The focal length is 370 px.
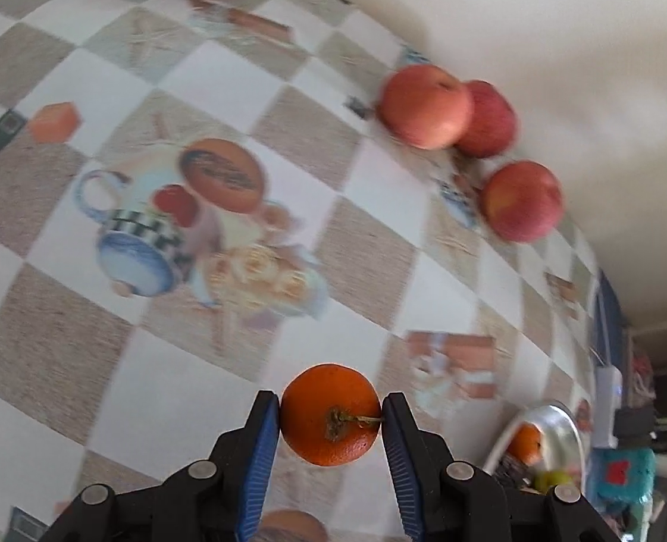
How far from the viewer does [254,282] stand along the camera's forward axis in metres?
0.179

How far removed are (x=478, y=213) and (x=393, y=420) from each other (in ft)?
0.822

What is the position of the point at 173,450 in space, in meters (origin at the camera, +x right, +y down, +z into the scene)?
(-0.070, 0.077, 0.135)

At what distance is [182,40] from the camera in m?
0.190

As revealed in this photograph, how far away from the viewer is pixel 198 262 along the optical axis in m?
0.166

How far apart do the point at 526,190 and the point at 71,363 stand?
0.328 m

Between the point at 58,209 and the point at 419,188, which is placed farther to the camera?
the point at 419,188

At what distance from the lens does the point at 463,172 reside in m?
0.315

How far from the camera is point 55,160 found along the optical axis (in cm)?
13.6

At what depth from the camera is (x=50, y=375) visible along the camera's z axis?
11.5 centimetres

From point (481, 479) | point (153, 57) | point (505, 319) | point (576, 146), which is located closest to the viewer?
point (481, 479)

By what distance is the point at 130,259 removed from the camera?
0.488 feet

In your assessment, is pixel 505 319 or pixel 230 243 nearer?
pixel 230 243

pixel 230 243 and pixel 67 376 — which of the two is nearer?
pixel 67 376

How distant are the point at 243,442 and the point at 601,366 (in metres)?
0.533

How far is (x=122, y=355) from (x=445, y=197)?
0.247m

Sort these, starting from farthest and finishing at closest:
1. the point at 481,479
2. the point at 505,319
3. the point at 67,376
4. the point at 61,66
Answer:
1. the point at 505,319
2. the point at 61,66
3. the point at 67,376
4. the point at 481,479

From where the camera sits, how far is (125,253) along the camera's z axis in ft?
0.487

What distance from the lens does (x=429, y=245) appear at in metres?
0.247

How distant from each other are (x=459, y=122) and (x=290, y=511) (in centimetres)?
27.5

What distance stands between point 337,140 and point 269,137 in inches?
1.88

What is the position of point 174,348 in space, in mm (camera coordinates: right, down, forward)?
(-71, 34, 150)

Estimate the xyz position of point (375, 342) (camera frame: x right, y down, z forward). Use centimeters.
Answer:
(2.5, 4.1, 20.8)
